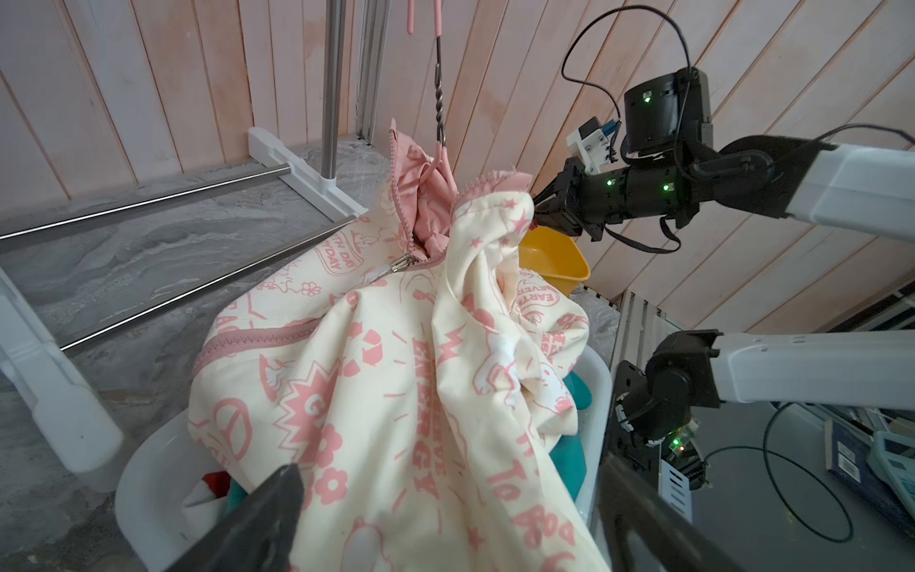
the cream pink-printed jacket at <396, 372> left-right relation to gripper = Left.
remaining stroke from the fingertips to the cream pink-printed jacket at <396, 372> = 6.1 cm.
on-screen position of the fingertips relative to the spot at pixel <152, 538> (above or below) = Above.
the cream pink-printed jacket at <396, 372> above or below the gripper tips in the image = Above.
